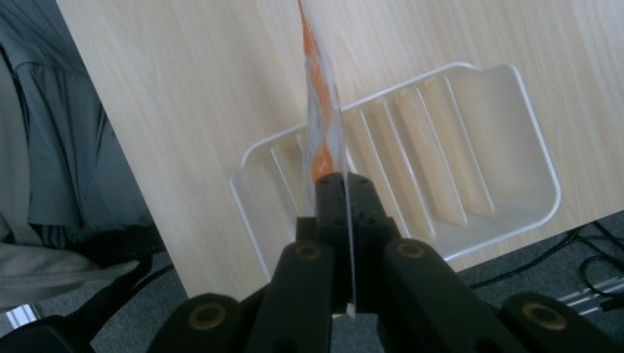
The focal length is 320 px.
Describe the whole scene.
A dark gripper holds a thin orange and clear or whitish packet, seen edge-on, above a translucent white plastic tray with ridges. The tray sits on a light wood-look table. Grey fabric is visible at the left, and dark cables lie at the lower right.
Estimate the real-world distance between the surface at (334, 41) and the surface at (548, 128).
roughly 23.7 centimeters
Please tell me the depth of the surface at (167, 239) as seen from the camera.
roughly 34.5 centimeters
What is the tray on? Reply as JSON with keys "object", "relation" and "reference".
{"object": "tray", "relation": "on", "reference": "table"}
What's the as-the-crow-flies distance from the surface at (406, 27) to the tray located at (517, 147)?
roughly 15.7 centimeters
What's the range from the camera to the tray located at (517, 147)?
roughly 26.4 centimeters
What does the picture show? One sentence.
A gripper is holding a thin orange and whitish packet over a ridged plastic tray on a light wooden-looking table.
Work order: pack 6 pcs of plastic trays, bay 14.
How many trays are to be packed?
6 pcs
